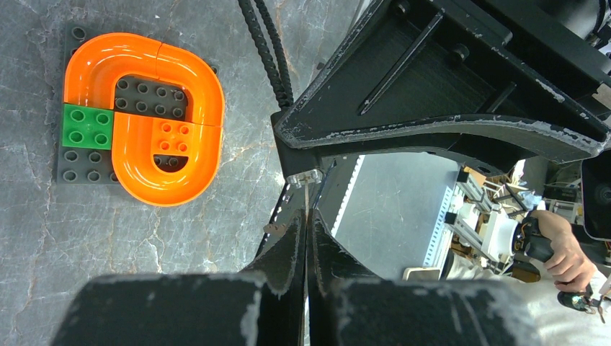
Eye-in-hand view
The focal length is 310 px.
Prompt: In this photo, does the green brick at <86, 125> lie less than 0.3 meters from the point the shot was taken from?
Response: yes

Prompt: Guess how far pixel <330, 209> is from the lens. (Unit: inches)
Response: Close to 18.9 inches.

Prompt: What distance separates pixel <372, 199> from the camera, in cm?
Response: Approximately 55.4 centimeters.

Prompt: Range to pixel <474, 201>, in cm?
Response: About 87.7 centimeters.

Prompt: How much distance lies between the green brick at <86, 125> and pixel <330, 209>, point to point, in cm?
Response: About 32.9 centimeters apart.

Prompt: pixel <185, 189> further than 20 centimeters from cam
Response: yes

